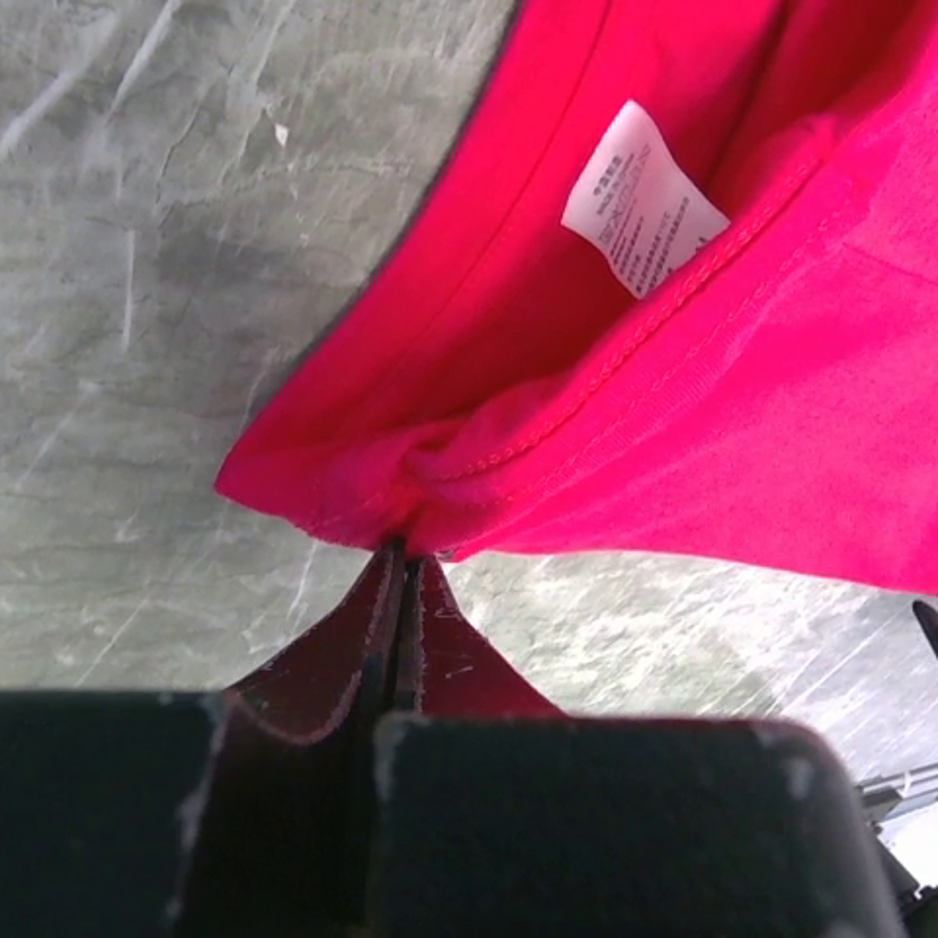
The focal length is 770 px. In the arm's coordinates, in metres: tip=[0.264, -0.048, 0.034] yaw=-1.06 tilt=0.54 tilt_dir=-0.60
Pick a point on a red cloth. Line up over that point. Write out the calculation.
Red cloth: at (831, 399)
Going straight down, the gripper lands at: (394, 541)
Offset right in the image ≈ 0.148 m
Offset up in the image ≈ -0.016 m (as if seen from straight overhead; perspective puts the point's pixel above the landing spot)
Image right, in the arm's axes = (cos(yaw), sin(yaw)) = (cos(-1.06), sin(-1.06)) = (0.489, -0.872)
Image up, in the arm's axes = (-sin(yaw), cos(yaw)) = (0.872, 0.489)
Move = offset right · image right + offset up · image up = 0.148 · (0.489, -0.872) + (-0.016) · (0.872, 0.489) = (0.058, -0.137) m
New position = tip + move = (0.264, -0.048) + (0.058, -0.137) = (0.322, -0.185) m
Length of the move = √(0.058² + (-0.137)²) = 0.149 m
Lined up before moving (within 0.02 m)? 0.149 ≥ 0.02, so no
